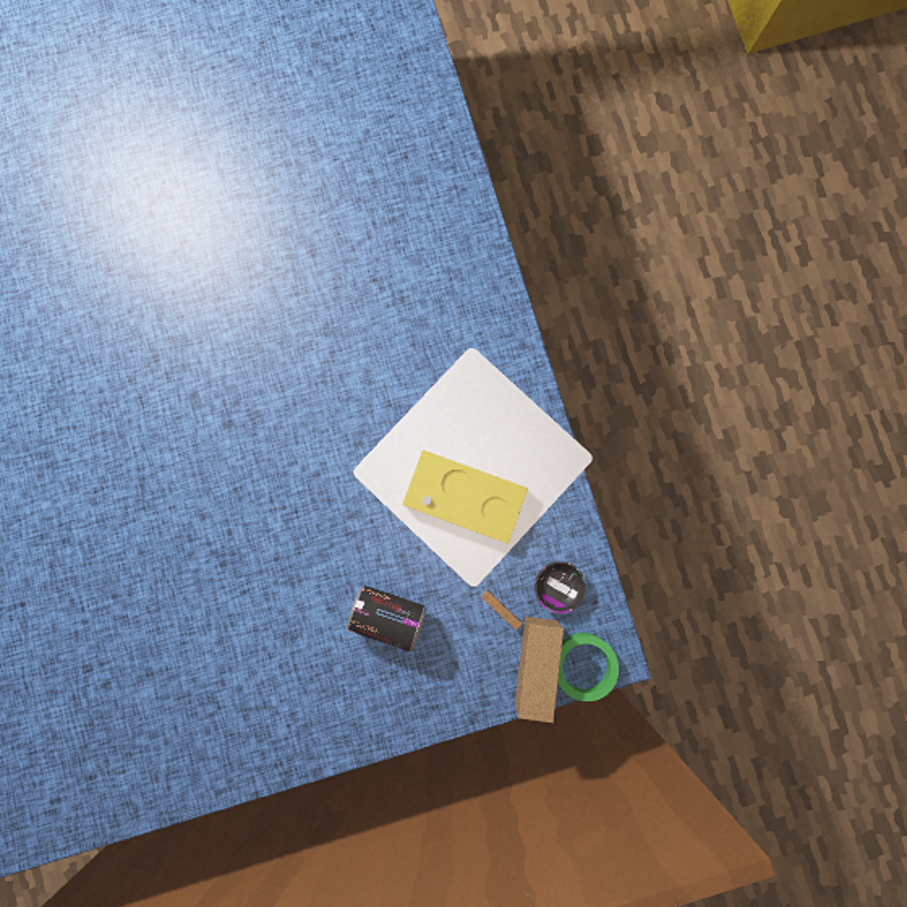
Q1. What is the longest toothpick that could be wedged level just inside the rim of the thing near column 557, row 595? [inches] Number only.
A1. 3.0

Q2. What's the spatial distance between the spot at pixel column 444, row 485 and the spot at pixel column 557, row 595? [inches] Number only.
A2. 10.2

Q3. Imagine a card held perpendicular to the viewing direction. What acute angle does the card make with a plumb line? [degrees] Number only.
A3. 85

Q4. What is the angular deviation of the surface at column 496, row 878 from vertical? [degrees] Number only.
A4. 0

